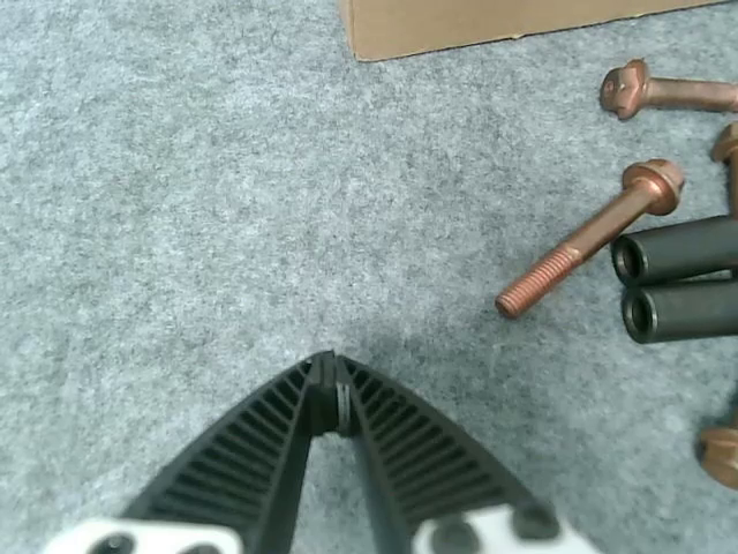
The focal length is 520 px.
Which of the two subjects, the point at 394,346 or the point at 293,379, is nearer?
the point at 293,379

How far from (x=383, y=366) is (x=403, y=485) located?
0.262 ft

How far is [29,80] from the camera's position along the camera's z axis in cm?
20.9

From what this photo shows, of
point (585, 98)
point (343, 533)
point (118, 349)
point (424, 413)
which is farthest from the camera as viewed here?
point (585, 98)

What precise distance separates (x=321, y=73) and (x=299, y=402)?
14.7 cm

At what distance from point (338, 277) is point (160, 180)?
0.076 metres

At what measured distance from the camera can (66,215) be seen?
185mm

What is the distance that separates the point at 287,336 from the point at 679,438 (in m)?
0.123

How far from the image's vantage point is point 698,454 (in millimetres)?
153

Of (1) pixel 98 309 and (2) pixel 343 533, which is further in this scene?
(1) pixel 98 309

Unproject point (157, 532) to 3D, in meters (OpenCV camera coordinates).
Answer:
(-0.029, 0.035, 0.072)

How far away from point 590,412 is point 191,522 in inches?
4.87

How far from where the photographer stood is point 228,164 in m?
0.193

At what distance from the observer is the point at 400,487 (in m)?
0.085

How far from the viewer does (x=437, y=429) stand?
0.100 meters

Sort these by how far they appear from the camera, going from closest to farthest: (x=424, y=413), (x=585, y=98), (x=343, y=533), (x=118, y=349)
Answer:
(x=424, y=413), (x=343, y=533), (x=118, y=349), (x=585, y=98)

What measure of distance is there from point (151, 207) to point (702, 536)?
20.1 cm

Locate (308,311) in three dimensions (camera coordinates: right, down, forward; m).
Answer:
(-0.019, 0.011, 0.171)

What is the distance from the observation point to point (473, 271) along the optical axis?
176mm

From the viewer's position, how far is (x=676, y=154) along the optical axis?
0.192 meters

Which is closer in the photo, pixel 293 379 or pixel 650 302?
pixel 293 379

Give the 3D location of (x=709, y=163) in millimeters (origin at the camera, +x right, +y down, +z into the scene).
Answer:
(125, -41, 190)

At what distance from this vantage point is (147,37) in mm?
216
